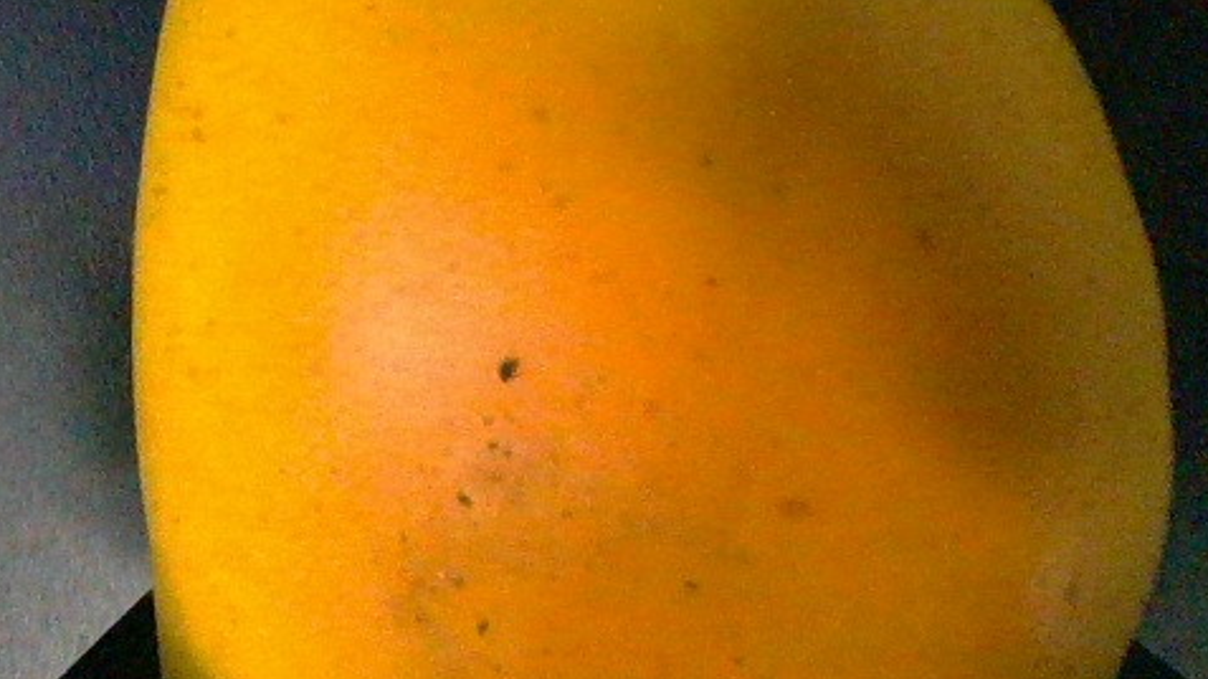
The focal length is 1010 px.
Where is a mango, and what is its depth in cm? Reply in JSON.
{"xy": [641, 330], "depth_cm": 5.5}
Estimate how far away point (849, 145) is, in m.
0.06
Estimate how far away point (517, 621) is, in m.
0.06
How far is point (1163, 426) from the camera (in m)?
0.06
